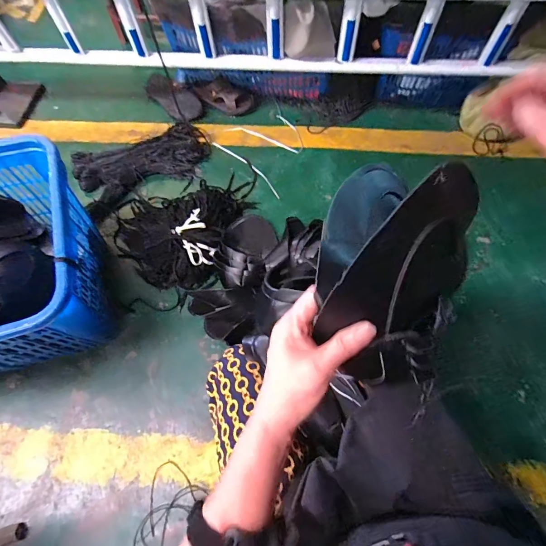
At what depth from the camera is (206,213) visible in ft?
3.421

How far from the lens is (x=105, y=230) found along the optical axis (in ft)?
3.732

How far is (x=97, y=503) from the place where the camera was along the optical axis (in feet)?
2.686

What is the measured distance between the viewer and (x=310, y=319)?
294mm

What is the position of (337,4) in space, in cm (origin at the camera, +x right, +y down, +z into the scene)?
(19.2, -79.1, 100.3)

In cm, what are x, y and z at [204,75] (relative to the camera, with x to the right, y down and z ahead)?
(-25.9, -75.0, 129.2)

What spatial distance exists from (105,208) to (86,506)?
85.6 cm

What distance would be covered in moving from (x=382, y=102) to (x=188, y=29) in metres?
0.760

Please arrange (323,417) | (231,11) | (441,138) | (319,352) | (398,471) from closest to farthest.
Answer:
(319,352) → (398,471) → (323,417) → (231,11) → (441,138)

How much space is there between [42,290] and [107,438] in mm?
411

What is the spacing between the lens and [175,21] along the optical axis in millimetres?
1169

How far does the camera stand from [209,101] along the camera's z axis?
1314 millimetres

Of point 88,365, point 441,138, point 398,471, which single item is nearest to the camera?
point 398,471

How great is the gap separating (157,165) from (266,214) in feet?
1.400

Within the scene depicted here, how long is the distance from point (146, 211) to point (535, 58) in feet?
4.605

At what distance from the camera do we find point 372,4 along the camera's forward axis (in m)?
0.991

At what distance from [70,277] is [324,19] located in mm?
1037

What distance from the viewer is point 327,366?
10.97 inches

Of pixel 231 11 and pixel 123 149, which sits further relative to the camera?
pixel 123 149

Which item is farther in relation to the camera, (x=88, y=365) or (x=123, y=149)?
(x=123, y=149)

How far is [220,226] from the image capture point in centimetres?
103.6

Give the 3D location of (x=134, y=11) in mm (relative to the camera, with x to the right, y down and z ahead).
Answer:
(-421, -795, 1031)

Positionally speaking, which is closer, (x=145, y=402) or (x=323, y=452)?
(x=323, y=452)
